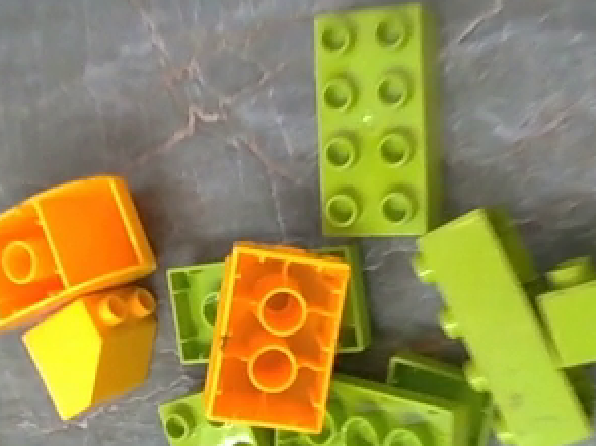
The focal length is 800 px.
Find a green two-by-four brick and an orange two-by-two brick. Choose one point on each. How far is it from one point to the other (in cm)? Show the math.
Green two-by-four brick: pixel (378, 118), depth ~ 22.2 cm
Orange two-by-two brick: pixel (276, 337), depth ~ 21.8 cm
Gap across the image ~ 6.7 cm
Depth gap = 22.2 - 21.8 = 0.4 cm
Straight-line distance = sqrt(gap across the image**2 + depth gap**2) = sqrt(6.7**2 + 0.4**2) = 6.7 cm
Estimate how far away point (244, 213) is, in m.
0.262
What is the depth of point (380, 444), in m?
0.227
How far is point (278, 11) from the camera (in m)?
0.251
